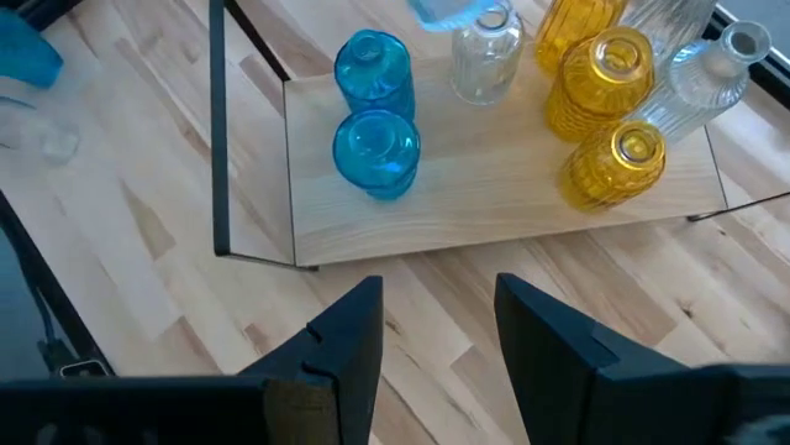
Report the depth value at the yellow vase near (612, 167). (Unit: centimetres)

Its depth is about 29.1 cm.

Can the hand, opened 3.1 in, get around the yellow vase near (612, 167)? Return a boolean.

True

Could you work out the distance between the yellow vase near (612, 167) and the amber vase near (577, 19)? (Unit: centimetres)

Around 13.5 cm.

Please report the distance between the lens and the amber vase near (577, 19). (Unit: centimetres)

Maybe 33.0 cm.

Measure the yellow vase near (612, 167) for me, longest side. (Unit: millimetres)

Approximately 97 mm.

